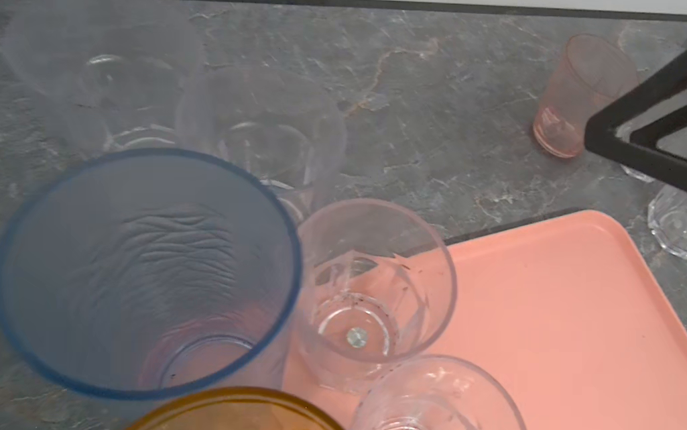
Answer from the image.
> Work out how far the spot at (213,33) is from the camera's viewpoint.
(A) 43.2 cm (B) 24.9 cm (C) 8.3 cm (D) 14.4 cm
(A)
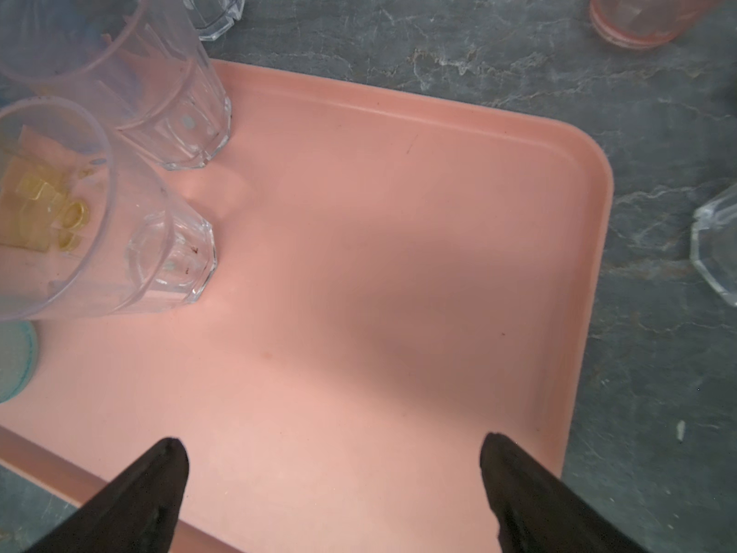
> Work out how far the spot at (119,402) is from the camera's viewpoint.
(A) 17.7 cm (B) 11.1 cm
(A)
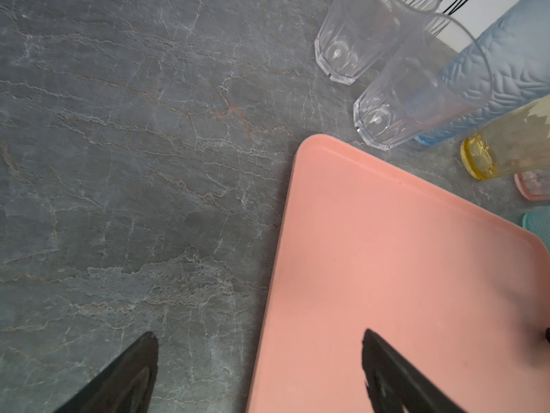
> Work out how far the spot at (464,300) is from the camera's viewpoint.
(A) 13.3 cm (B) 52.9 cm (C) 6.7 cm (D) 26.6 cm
(D)
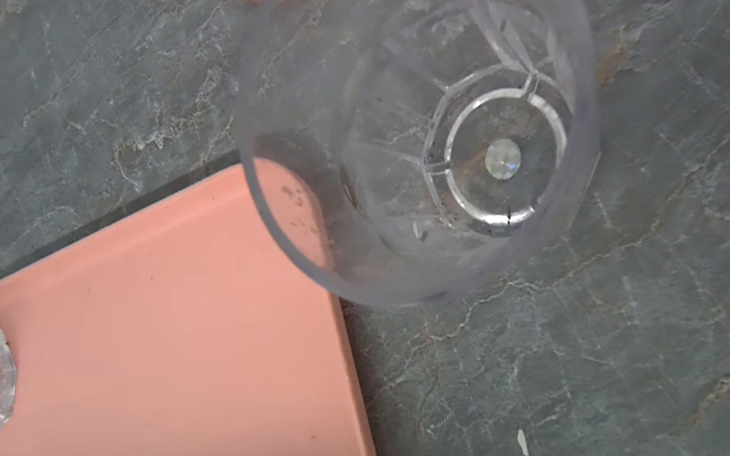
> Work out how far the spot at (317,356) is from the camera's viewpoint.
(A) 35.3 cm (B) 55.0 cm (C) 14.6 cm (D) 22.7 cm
(D)
